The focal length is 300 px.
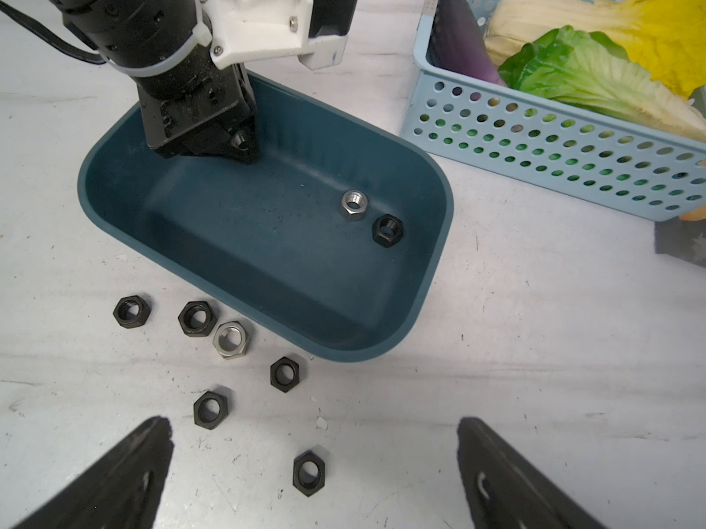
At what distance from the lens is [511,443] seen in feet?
0.755

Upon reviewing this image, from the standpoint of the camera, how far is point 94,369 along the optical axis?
0.193 m

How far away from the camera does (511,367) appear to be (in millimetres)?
252

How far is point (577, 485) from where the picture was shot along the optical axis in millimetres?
228

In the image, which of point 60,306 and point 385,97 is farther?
point 385,97

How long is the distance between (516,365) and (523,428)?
42 mm

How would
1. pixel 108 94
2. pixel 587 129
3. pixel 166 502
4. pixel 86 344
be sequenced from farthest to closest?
pixel 108 94 → pixel 587 129 → pixel 86 344 → pixel 166 502

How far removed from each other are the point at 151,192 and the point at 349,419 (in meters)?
0.241

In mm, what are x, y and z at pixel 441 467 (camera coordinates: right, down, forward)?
(59, 131, 215)

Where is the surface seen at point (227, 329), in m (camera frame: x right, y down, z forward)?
(-0.096, 0.045, 0.213)

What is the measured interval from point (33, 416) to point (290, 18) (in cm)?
29.3

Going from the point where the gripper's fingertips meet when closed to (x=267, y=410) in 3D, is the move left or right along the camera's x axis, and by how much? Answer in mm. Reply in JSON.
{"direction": "left", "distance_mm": 50}

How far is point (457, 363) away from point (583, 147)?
202 mm

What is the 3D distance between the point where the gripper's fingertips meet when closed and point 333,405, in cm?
13.0

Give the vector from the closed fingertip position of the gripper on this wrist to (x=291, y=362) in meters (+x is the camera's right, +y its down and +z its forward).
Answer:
(-0.034, 0.015, 0.116)

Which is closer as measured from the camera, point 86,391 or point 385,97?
point 86,391

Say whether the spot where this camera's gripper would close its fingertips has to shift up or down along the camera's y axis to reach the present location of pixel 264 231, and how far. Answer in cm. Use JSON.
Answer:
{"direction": "up", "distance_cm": 7.8}

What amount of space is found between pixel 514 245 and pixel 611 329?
97 mm

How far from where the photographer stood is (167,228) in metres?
0.239

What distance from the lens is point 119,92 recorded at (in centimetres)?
28.8

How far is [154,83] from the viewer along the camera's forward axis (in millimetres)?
166

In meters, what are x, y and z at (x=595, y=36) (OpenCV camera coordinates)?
(0.212, -0.188, 0.294)

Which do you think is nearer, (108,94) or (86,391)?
(86,391)

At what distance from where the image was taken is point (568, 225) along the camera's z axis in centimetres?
31.8

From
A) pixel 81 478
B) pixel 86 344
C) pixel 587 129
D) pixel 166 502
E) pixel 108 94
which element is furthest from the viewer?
pixel 108 94

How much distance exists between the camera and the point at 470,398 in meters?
0.237

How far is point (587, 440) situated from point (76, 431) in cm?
36.3
